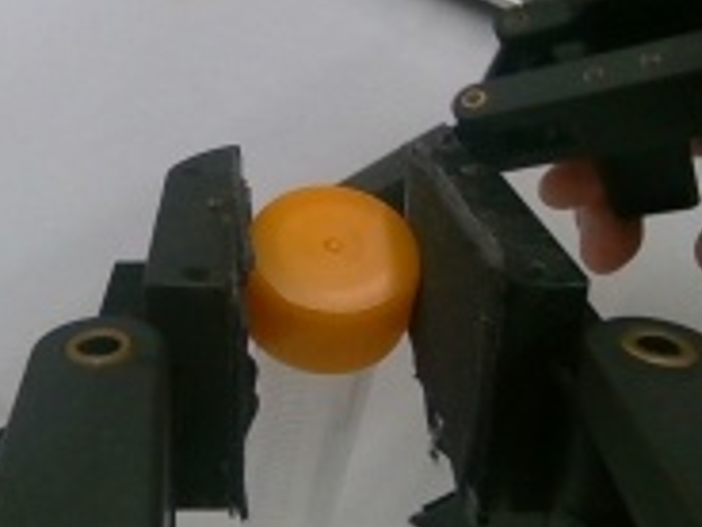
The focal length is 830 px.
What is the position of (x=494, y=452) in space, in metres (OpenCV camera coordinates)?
(0.014, 0.019, 0.086)

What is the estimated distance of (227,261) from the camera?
8.2cm

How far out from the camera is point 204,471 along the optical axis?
82 millimetres

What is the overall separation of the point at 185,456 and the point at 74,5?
13.24 inches

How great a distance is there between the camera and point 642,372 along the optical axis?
0.073 metres

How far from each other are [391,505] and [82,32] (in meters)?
0.243

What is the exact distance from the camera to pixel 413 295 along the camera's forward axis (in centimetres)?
10.1

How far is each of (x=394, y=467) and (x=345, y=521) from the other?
0.90 inches

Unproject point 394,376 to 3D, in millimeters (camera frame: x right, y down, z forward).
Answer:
(13, 35, 268)

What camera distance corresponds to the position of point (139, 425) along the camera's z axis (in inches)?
2.45

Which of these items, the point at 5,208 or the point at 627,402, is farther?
the point at 5,208

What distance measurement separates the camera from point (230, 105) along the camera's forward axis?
33.9 centimetres

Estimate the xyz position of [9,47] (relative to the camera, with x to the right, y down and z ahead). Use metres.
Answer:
(-0.148, -0.093, 0.337)

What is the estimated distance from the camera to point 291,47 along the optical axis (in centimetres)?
37.4

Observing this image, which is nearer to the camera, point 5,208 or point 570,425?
point 570,425

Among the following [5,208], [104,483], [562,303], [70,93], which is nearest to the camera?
[104,483]

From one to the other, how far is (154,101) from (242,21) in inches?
2.89

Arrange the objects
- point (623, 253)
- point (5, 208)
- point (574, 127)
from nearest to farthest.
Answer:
point (574, 127) < point (623, 253) < point (5, 208)

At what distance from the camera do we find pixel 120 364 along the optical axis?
0.069 m

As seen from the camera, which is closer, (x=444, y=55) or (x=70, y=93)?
(x=70, y=93)

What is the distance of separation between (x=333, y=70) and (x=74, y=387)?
1.043ft

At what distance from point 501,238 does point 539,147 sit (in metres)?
0.096

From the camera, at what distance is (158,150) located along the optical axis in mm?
315
